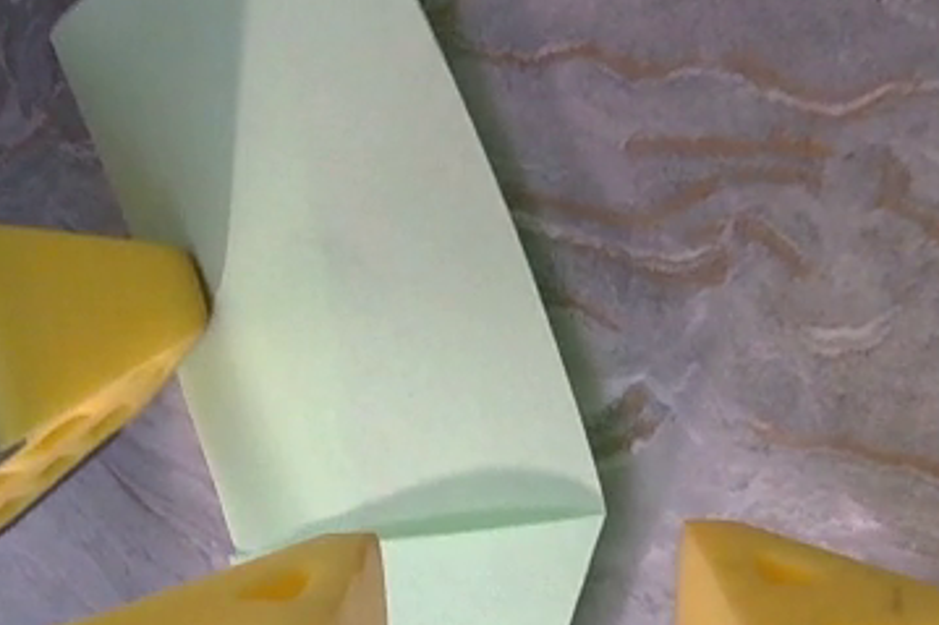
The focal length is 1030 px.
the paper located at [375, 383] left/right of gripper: left
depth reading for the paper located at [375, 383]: 148 mm
